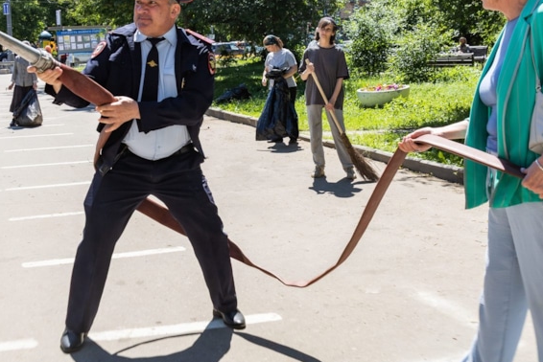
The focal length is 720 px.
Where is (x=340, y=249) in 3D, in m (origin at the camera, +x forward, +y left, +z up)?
(5.92, -0.56, -0.56)

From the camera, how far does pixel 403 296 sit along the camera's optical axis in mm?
4717

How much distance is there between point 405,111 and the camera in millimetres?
14600

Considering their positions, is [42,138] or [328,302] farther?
[42,138]

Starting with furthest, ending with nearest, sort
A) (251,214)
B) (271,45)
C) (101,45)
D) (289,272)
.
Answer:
(271,45) → (251,214) → (289,272) → (101,45)

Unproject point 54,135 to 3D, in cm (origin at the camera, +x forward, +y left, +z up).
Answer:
(1375, 420, 88)

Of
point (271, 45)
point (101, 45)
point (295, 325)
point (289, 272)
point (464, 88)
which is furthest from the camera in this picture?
point (464, 88)

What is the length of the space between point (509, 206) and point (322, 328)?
1.70 m

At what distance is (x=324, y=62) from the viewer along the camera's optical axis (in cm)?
863

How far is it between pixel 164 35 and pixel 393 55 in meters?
19.9

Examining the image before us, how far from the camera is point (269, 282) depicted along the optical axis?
199 inches

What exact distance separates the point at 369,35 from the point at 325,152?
14.8m

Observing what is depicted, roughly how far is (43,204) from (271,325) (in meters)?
4.32

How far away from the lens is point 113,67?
11.7 ft

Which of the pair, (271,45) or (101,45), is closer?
(101,45)

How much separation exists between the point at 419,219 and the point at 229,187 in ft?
8.51

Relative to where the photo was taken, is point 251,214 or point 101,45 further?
point 251,214

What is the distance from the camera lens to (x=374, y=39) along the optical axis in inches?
981

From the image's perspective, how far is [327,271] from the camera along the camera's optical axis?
3.86 metres

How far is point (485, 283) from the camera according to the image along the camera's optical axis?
123 inches

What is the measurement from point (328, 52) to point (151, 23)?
5.26 meters

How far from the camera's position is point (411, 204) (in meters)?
7.41

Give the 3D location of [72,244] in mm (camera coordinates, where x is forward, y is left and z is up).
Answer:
(6131, 1705, -546)
